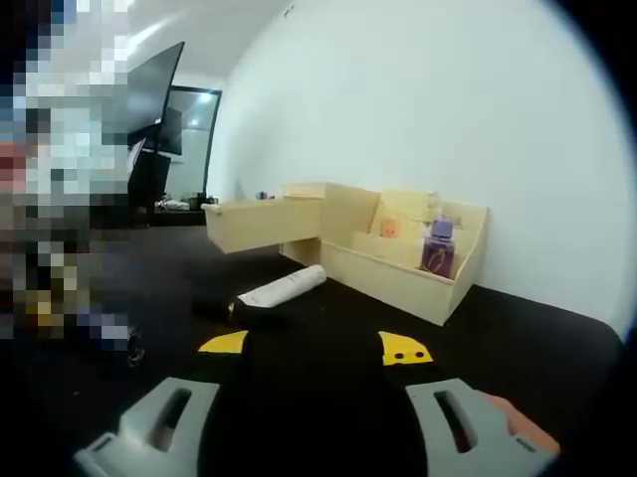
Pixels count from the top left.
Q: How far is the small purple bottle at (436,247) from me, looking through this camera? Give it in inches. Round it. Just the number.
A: 8
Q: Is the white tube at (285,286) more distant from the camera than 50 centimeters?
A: no
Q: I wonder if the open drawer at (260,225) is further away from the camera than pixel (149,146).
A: no
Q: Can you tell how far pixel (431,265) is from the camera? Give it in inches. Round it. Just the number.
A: 9
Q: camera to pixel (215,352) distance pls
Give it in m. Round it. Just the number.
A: 0.08
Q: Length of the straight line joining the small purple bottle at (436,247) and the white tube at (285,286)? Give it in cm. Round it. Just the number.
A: 18
